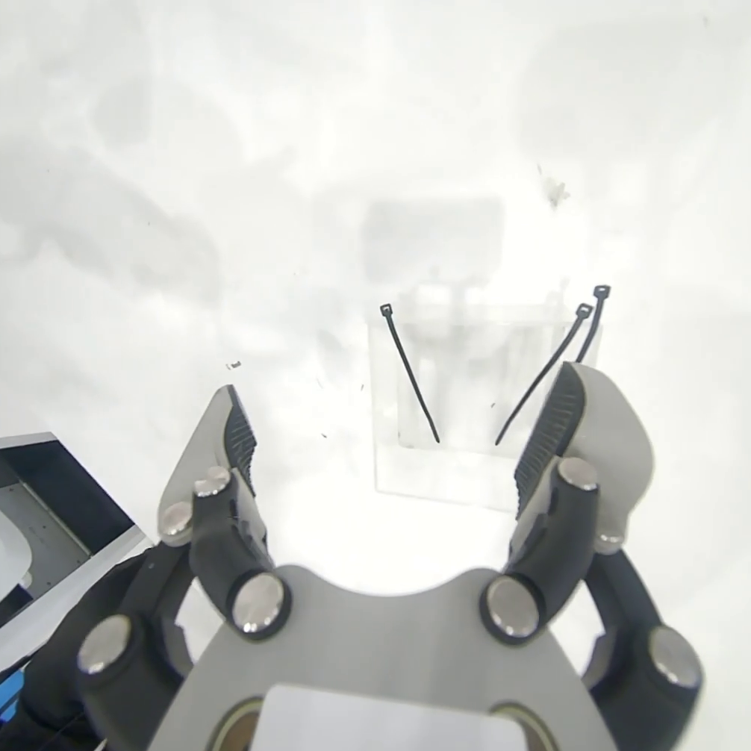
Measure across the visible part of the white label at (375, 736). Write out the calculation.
Actual size: about 3.8 cm
Edges: (254, 736), (526, 736)
Size in the image = 526 - 254 = 272 px
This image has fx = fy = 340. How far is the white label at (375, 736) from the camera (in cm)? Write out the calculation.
Distance from the camera = focal length * actual size / size in the image = 340 * 3.8 / 272 = 4.8 cm
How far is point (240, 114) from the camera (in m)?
0.17
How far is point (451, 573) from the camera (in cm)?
22.9
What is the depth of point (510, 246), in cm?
16.0
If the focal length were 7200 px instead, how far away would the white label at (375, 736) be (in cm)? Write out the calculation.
Distance from the camera = focal length * actual size / size in the image = 7200 * 3.8 / 272 = 100.6 cm
